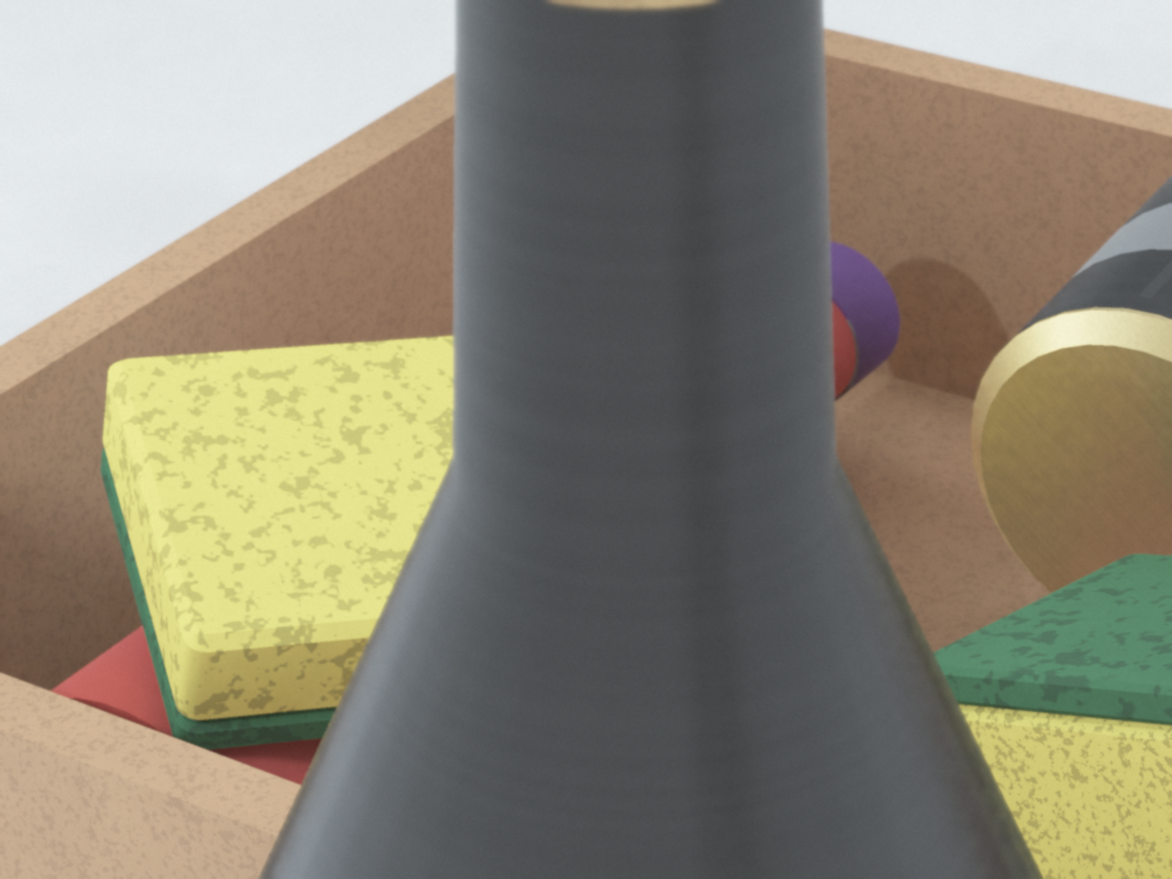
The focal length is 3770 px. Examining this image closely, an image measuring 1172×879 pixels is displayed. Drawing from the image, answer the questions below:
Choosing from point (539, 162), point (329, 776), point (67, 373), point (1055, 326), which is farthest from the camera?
point (67, 373)

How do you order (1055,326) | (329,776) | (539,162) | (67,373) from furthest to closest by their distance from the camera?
(67,373), (1055,326), (329,776), (539,162)

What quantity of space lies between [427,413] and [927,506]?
174mm

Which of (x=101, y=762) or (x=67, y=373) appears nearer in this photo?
(x=101, y=762)

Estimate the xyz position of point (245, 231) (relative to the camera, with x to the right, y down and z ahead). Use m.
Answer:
(-0.065, -0.040, 0.724)

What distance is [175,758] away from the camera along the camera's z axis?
1.859 feet

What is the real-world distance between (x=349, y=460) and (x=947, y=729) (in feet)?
0.996

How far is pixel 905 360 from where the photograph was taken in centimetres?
81.6

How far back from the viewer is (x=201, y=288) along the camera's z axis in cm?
71.1

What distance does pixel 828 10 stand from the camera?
100.7 centimetres

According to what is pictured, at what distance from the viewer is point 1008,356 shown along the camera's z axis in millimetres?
615

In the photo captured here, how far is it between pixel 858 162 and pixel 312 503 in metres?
0.230

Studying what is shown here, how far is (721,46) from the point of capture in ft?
0.925

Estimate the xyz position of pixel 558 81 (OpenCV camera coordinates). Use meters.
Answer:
(-0.002, -0.027, 0.283)

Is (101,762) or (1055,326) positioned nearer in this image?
(101,762)

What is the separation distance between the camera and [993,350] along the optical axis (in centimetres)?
80.1

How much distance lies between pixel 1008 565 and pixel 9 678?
239mm

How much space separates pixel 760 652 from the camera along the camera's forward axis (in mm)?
303

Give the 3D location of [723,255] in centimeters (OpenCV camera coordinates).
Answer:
(1.1, -1.4, 29.0)

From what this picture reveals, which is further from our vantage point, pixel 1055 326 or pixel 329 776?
pixel 1055 326

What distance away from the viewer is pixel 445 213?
2.548ft

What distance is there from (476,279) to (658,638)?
0.032 metres

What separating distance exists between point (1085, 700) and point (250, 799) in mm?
123
